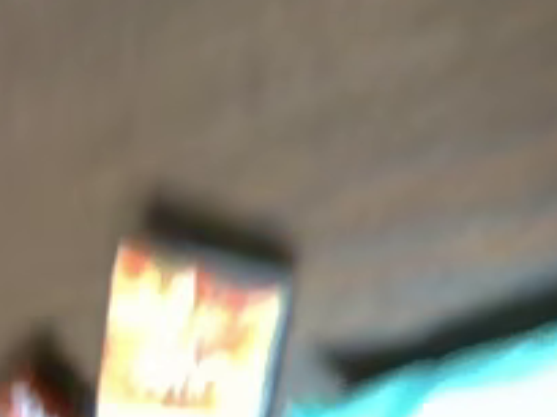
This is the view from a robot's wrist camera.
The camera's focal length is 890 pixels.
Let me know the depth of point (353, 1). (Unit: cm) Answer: 28.8 cm.
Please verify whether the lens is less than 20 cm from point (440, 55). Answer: Nope.
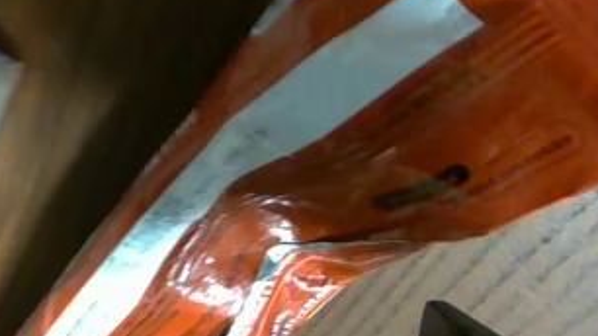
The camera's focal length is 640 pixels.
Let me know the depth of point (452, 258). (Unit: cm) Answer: 12.4 cm.
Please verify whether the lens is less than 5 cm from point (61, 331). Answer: Nope.
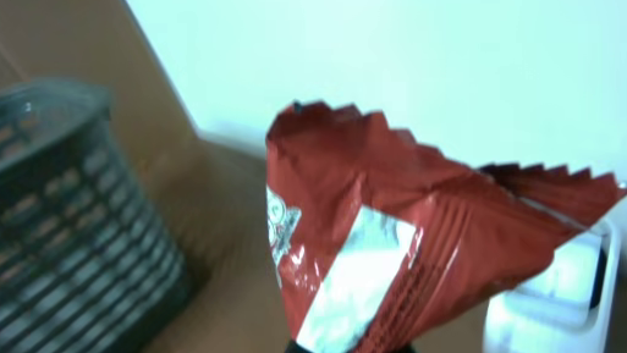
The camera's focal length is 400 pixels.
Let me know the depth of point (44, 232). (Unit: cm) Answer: 37.0 cm.
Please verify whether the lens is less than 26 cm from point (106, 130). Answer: Nope.
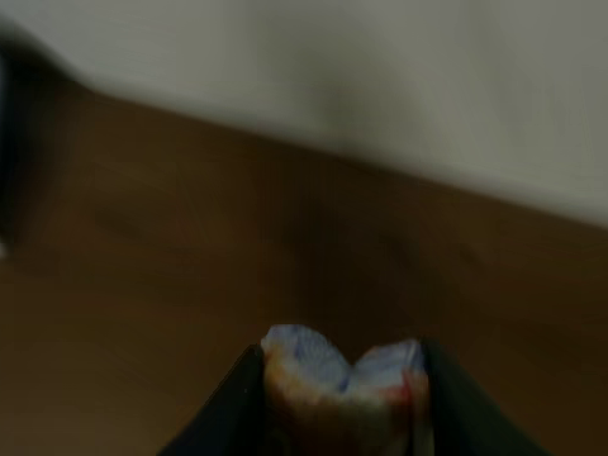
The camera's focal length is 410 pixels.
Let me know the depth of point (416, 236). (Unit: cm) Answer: 37.0 cm.
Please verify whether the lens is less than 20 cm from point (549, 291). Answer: Nope.
